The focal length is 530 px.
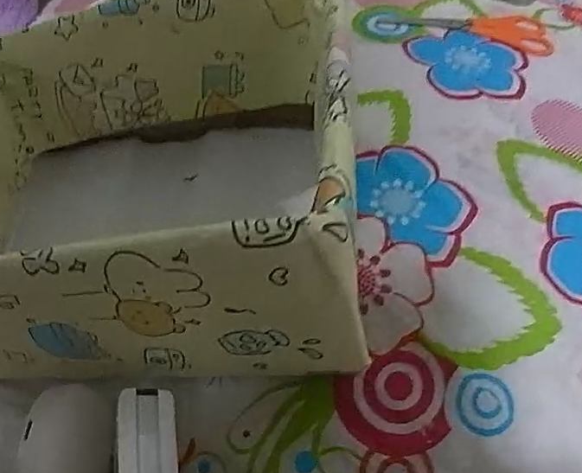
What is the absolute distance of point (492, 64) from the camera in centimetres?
33.3

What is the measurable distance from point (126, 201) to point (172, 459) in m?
0.155

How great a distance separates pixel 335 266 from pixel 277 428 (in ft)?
0.299

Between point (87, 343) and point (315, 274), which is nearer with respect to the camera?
point (315, 274)

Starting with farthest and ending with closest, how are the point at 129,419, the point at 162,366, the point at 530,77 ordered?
the point at 530,77 > the point at 162,366 > the point at 129,419

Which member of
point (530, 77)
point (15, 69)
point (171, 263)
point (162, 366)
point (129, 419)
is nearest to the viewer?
point (171, 263)

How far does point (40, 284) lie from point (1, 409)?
119 millimetres

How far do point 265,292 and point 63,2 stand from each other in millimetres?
476

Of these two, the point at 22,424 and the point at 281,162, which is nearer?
the point at 22,424

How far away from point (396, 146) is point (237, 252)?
174 millimetres

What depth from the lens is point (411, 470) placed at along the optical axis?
18.8 centimetres

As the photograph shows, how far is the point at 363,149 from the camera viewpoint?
0.291 m

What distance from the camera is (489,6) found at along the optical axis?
1.260 ft

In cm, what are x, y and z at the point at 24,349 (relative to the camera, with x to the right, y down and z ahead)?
(-10.6, 3.9, 18.9)

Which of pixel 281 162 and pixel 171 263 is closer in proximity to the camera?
pixel 171 263

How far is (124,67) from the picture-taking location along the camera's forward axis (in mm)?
258

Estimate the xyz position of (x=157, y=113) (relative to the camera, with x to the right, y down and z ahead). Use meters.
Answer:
(-0.072, -0.069, 0.282)

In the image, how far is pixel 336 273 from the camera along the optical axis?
14.8cm

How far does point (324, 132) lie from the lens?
0.529 ft

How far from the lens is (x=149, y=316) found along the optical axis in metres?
0.165

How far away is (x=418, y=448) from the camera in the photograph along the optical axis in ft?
0.632

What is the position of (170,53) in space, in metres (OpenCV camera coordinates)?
(-0.060, -0.094, 0.254)

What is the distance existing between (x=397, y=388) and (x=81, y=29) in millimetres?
227
